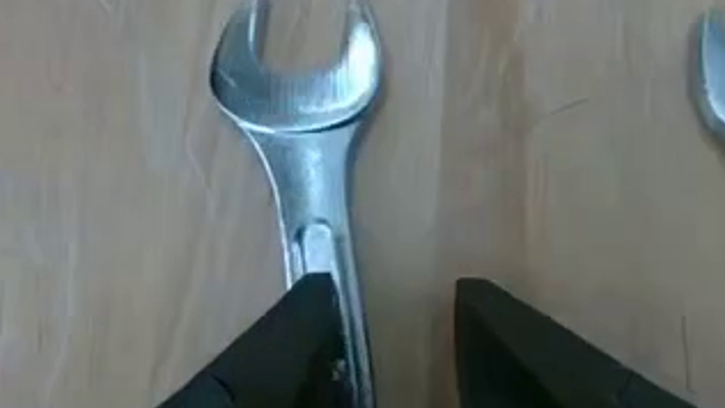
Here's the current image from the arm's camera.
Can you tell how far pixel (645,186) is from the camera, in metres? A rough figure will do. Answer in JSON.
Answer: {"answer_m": 0.11}
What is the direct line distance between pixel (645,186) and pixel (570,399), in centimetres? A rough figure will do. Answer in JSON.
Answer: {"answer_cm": 5}
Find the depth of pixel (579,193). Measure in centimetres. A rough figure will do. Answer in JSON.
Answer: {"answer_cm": 11}
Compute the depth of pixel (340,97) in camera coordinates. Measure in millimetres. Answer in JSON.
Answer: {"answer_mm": 107}
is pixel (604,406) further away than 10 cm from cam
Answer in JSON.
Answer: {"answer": false}
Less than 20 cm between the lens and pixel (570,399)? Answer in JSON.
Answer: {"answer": true}
